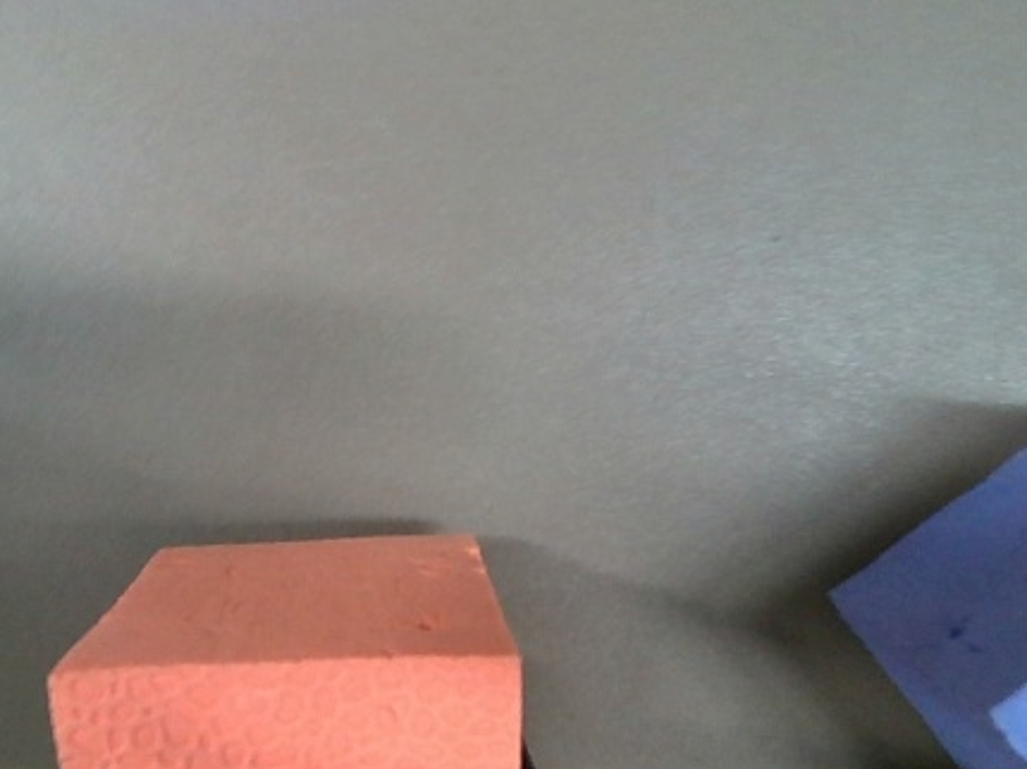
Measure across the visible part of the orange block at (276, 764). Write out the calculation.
True size ~ 5.8 cm
Endpoints: (60, 764), (519, 764)
Size in pixels = 519 - 60 = 459 px
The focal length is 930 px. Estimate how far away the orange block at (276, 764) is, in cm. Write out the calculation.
Depth = focal length * true size / size in pixels = 930 * 5.8 / 459 = 11.8 cm
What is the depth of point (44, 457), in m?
0.19
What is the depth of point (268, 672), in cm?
11.2
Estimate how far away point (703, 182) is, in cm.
17.8
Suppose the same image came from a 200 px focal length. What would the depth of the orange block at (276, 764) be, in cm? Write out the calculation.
Depth = focal length * true size / size in pixels = 200 * 5.8 / 459 = 2.5 cm
